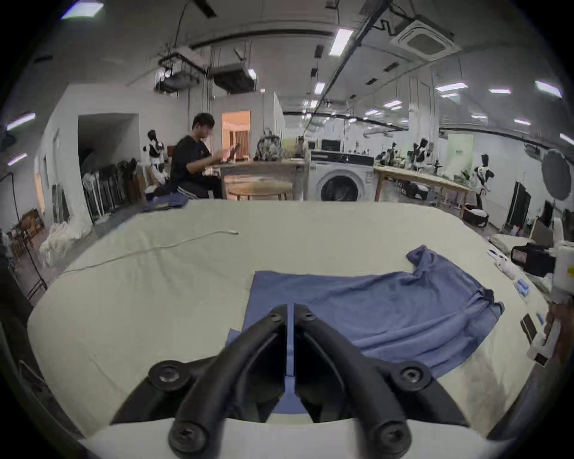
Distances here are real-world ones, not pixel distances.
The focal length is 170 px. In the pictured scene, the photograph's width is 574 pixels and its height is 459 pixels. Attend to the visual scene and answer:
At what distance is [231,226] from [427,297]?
2.213 feet

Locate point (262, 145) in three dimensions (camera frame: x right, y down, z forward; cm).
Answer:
(-24.4, -82.1, 152.6)

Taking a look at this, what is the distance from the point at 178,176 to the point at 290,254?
1.498m

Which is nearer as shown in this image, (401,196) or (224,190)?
(224,190)

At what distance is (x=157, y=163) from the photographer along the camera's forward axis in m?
2.710

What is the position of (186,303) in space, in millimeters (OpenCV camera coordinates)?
(-213, 156, 300)

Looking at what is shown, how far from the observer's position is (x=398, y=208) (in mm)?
896

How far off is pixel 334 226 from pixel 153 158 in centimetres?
382.3

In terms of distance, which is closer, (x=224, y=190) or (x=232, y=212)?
(x=232, y=212)

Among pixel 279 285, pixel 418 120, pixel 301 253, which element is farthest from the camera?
pixel 418 120

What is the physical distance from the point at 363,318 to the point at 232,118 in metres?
7.188

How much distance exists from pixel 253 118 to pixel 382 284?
261.11 inches

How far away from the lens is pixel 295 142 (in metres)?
6.702

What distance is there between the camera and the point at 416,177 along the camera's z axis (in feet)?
4.478

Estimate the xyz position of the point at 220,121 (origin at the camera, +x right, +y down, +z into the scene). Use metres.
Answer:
(-2.554, -4.152, 5.345)

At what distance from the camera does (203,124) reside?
1.315 metres

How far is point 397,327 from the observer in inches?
10.11

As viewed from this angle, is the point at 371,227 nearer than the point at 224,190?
Yes

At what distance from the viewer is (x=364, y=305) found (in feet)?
1.036

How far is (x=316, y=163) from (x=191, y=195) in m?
1.122

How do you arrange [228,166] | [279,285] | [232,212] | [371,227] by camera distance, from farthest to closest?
1. [228,166]
2. [232,212]
3. [371,227]
4. [279,285]

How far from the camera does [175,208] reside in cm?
79.6

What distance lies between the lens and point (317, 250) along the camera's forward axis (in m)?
0.505
